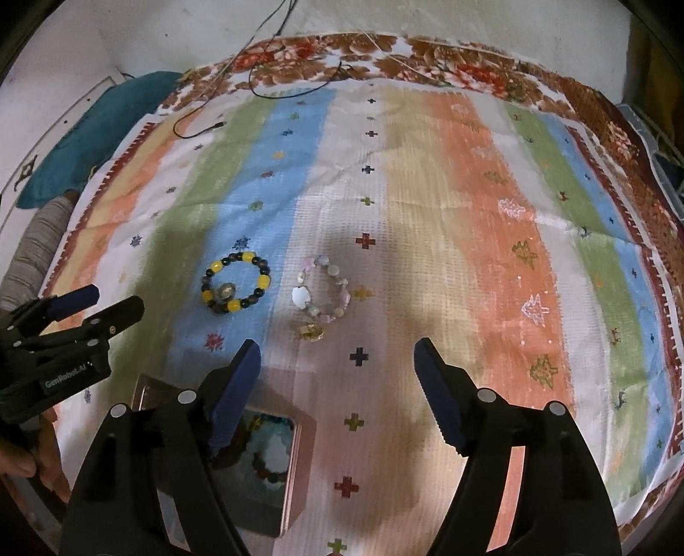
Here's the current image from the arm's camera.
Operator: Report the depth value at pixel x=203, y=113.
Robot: Around 18.9in.
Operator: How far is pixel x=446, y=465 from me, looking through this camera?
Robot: 6.3in from the camera.
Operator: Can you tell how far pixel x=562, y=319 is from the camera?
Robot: I'd estimate 8.3in.
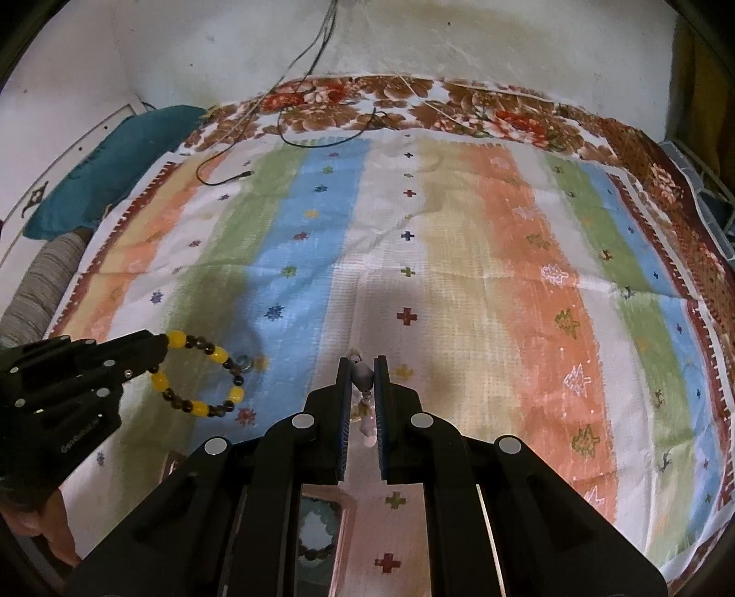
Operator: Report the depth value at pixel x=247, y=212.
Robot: Around 15.9in.
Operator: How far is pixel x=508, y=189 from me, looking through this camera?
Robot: 16.0in from the camera.
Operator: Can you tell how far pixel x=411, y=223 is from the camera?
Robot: I'd estimate 13.9in.
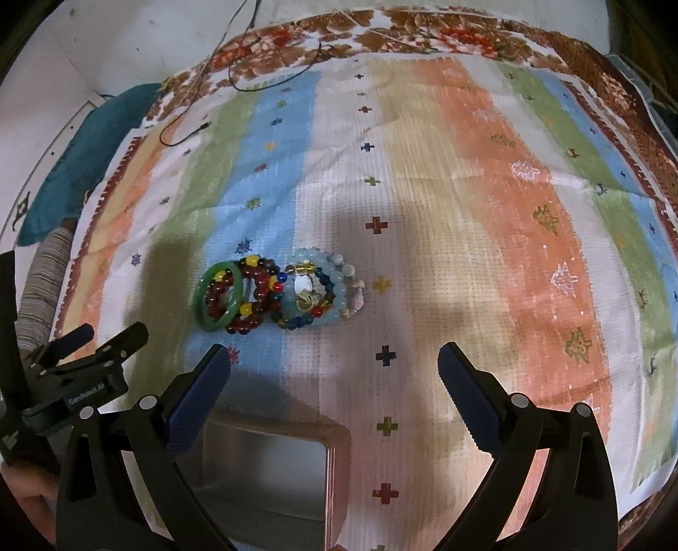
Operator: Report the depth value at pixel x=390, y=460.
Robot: Around 6.2in.
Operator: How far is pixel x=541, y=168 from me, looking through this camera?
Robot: 9.1in from the camera.
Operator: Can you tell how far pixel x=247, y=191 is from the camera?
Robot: I'd estimate 11.7in.
